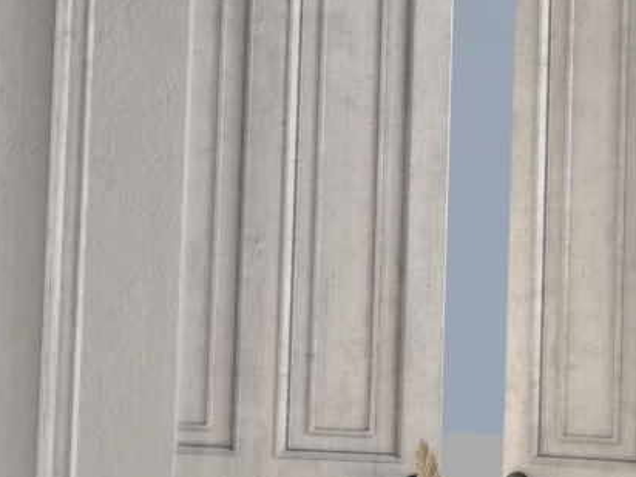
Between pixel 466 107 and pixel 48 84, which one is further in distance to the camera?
pixel 466 107

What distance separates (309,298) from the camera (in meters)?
3.96

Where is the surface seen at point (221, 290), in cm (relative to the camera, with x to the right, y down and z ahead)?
(-28, 16, 403)

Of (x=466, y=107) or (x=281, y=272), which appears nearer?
(x=281, y=272)

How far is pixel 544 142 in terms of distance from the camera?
4180mm

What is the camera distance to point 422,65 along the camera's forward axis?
155 inches

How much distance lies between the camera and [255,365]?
156 inches

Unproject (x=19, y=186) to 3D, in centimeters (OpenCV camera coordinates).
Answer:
(-91, -16, 421)

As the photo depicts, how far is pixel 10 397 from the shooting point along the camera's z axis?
13.6 ft

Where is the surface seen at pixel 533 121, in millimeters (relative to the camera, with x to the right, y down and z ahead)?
(656, -356, 4196)

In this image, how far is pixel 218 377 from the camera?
13.1ft

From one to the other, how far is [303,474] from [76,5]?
62.3 inches

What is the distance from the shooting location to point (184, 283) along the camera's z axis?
4.07 meters

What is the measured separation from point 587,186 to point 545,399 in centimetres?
65

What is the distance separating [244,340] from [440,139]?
81 centimetres

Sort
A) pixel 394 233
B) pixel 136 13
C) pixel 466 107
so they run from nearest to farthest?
pixel 394 233 < pixel 136 13 < pixel 466 107

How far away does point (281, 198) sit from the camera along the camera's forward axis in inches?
157

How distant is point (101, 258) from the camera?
13.5 ft

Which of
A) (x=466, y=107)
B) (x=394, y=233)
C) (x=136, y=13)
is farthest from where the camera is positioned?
(x=466, y=107)

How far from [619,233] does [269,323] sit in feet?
3.45

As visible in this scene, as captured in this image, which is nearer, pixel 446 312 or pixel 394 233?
pixel 394 233

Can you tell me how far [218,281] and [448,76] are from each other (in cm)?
89

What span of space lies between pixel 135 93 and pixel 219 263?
1.89ft
